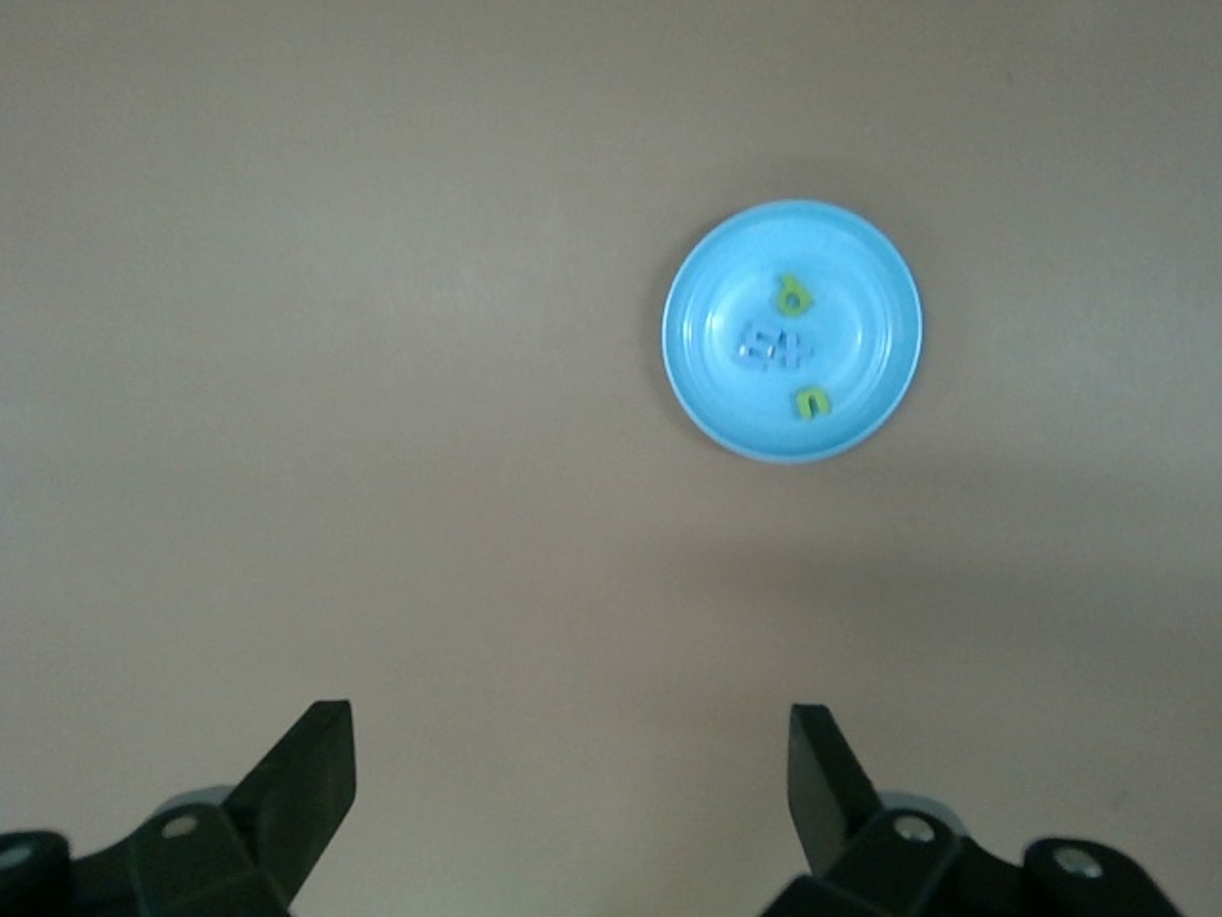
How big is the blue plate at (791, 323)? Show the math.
True size ≈ 20.1 cm
Edge pixels: (792, 201), (792, 461)
Size in the image = 461 − 201 = 260 px
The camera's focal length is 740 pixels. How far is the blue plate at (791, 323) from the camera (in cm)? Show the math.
Depth = focal length × true size / size in the image = 740 × 20.1 / 260 = 57.2 cm
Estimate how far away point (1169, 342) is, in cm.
57.6
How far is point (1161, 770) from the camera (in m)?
0.625
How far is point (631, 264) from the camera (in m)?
0.603
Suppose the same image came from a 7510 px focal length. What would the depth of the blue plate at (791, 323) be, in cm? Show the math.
Depth = focal length × true size / size in the image = 7510 × 20.1 / 260 = 580.6 cm
